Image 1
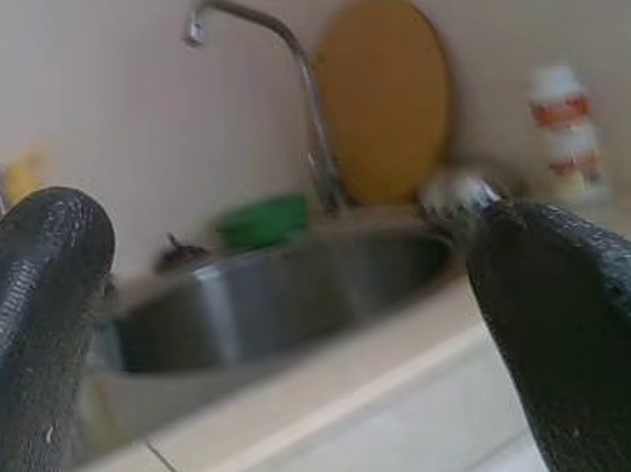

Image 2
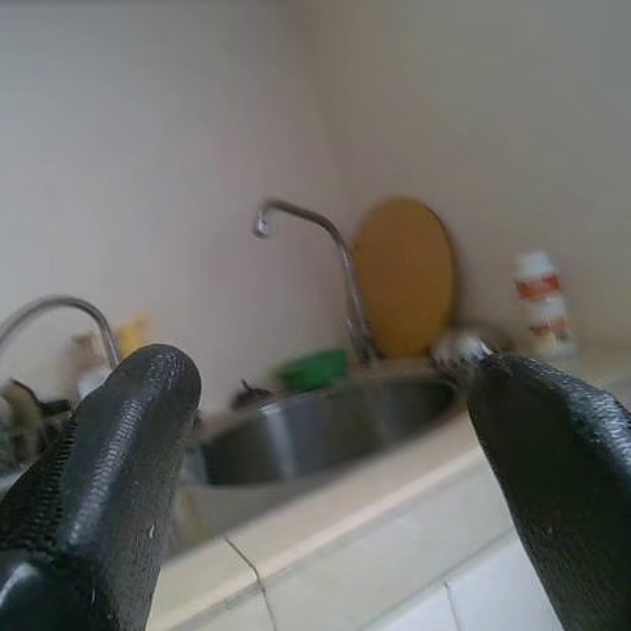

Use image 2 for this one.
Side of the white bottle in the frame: right.
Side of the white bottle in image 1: right.
